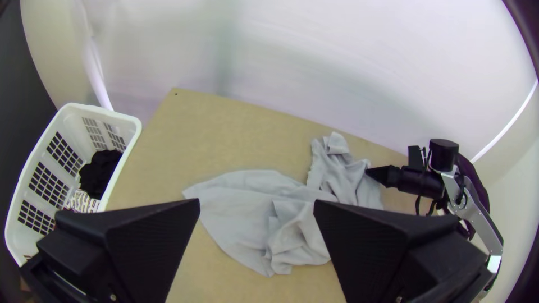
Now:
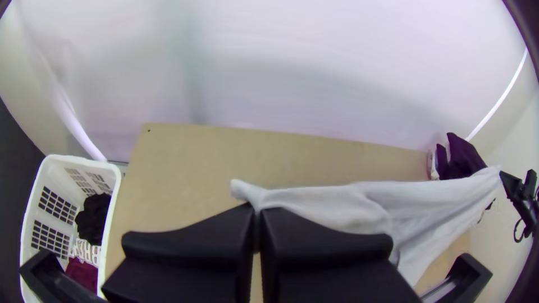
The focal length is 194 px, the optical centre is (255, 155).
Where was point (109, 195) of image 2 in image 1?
[120, 151]
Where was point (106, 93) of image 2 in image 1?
[139, 56]
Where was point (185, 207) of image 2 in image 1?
[199, 161]
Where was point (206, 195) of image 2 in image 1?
[221, 155]
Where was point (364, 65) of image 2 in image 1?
[377, 70]
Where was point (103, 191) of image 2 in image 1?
[115, 147]
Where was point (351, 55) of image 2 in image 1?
[366, 58]
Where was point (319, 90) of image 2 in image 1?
[334, 86]
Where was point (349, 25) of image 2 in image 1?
[368, 32]
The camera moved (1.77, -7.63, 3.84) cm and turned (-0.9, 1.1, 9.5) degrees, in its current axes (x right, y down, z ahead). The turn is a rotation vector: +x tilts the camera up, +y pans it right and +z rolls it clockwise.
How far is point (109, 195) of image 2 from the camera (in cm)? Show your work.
Same point in image 1: (120, 151)
Lens distortion: too large to triangulate
Depth ≈ 50.4 cm
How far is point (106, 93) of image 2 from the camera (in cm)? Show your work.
Same point in image 1: (139, 56)
Lens distortion: too large to triangulate
Depth ≈ 43.6 cm
